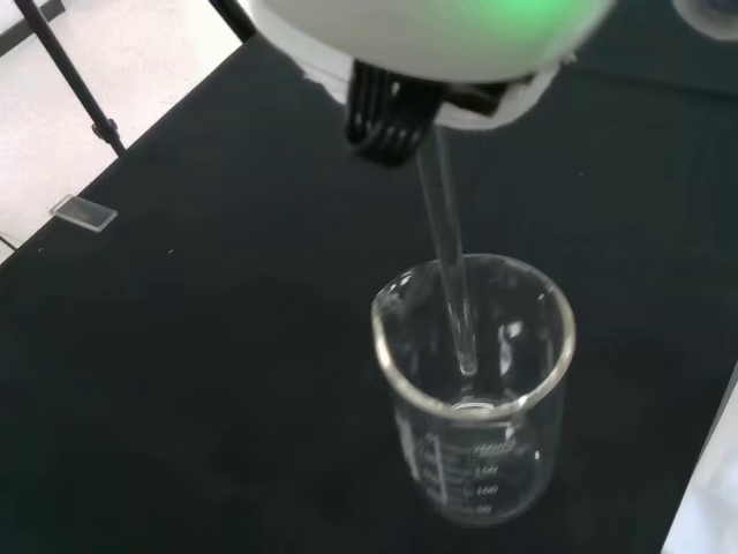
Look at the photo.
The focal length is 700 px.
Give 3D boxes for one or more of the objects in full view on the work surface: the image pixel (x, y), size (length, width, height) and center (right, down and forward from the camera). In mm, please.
1. glass beaker: [481, 447]; [67, 67, 99]; [43, 49, 280] mm

